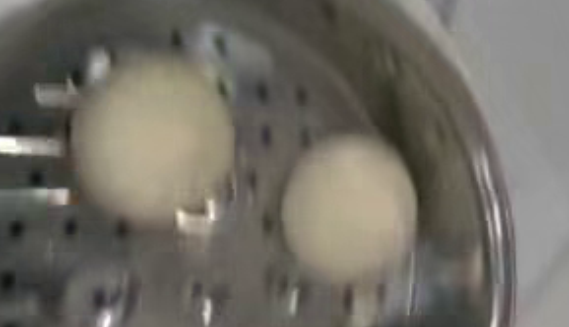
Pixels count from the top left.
Are the camera and the spot at <554, 306> separated by more than 50 inches?
Answer: No
Can you estimate how far the spot at <536, 298> is from the spot at <77, 42>?
Answer: Roughly 21.4 inches in a straight line.
The spot at <176, 6> vs the spot at <568, 253>, which is nearer the lens?
Answer: I'd say the spot at <176, 6>.
